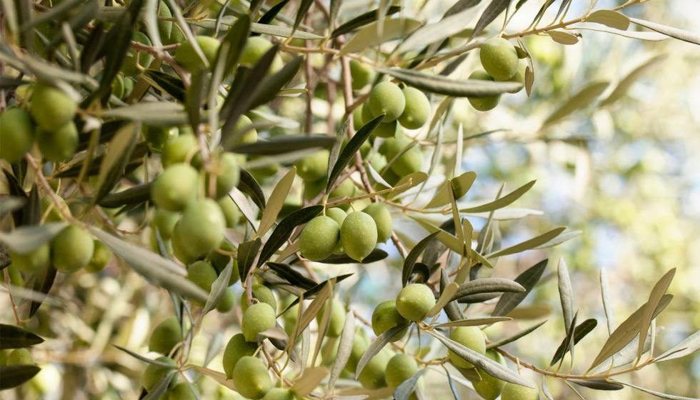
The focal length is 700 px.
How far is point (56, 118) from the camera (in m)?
0.243
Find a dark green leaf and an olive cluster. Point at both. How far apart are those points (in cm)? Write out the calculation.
Dark green leaf: pixel (449, 84), depth: about 31.4 cm
Olive cluster: pixel (498, 70), depth: about 33.4 cm
Difference in the image plane: about 2.8 cm
Depth difference = 33.4 - 31.4 = 2.0 cm
Distance = sqrt(difference in the image plane^2 + depth difference^2) = sqrt(2.8^2 + 2.0^2) = 3.4 cm
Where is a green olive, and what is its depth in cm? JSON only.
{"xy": [358, 235], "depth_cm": 32.0}
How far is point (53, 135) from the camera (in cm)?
25.2
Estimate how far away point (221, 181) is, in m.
0.247
